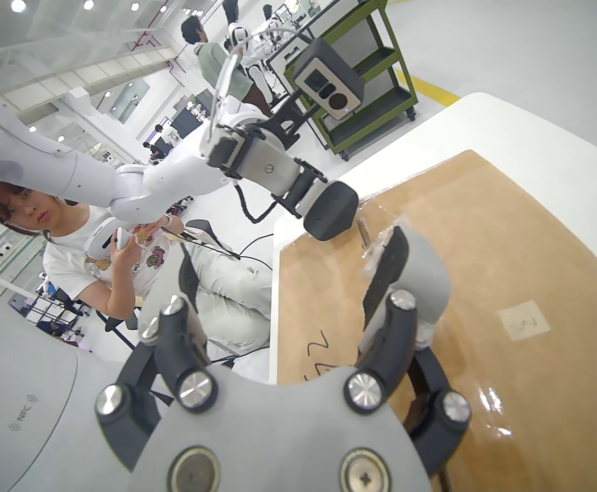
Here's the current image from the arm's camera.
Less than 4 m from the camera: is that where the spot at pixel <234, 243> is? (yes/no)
yes

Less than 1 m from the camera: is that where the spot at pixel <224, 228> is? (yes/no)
no

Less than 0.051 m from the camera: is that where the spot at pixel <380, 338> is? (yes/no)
no

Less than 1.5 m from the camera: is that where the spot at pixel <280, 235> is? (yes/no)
yes

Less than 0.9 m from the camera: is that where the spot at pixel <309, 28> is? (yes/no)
no

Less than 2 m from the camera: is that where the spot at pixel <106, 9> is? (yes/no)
no

